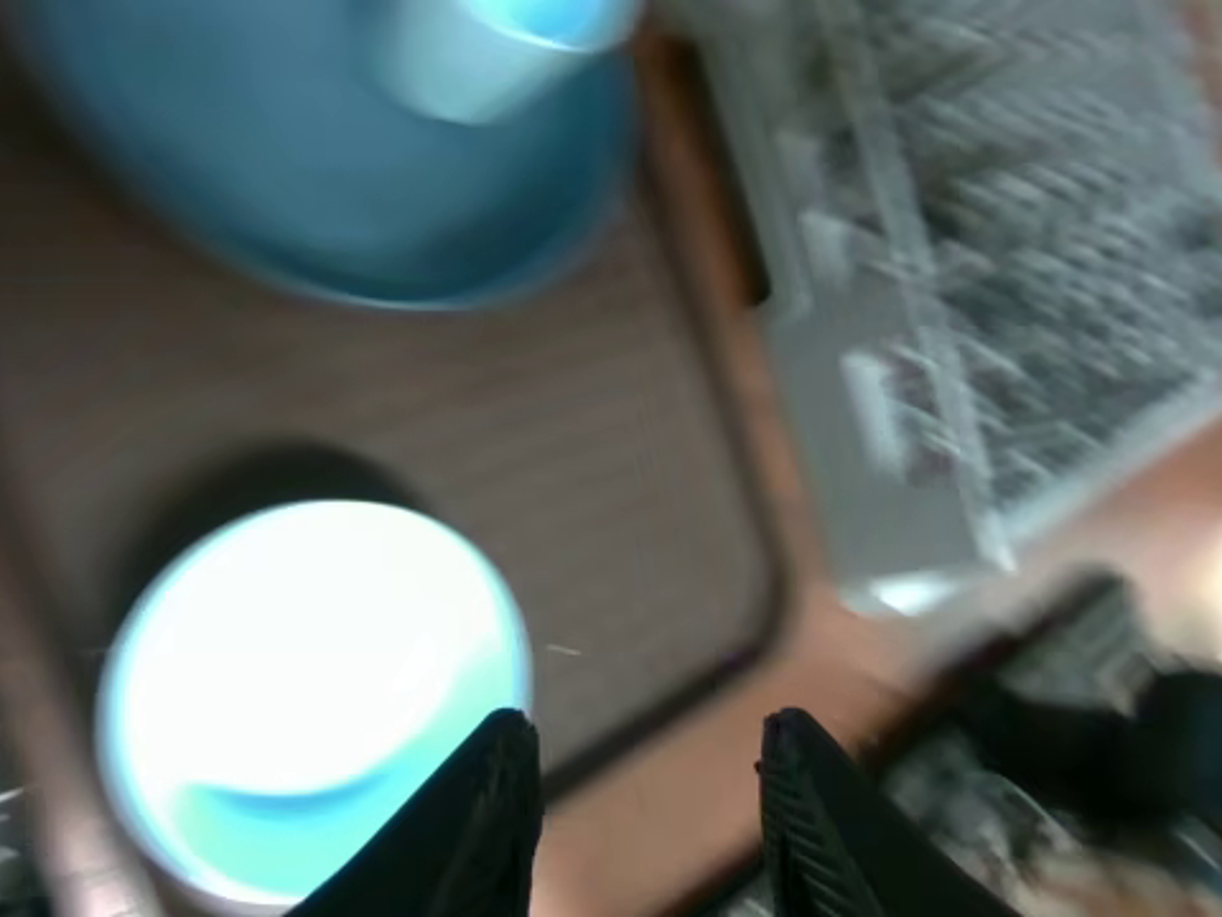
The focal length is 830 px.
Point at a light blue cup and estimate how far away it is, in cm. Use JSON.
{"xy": [319, 653], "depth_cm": 29.0}
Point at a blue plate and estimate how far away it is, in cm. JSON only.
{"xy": [375, 205], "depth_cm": 32.5}
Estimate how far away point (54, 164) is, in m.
0.27
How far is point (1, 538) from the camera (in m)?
0.24
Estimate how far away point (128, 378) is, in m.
0.27
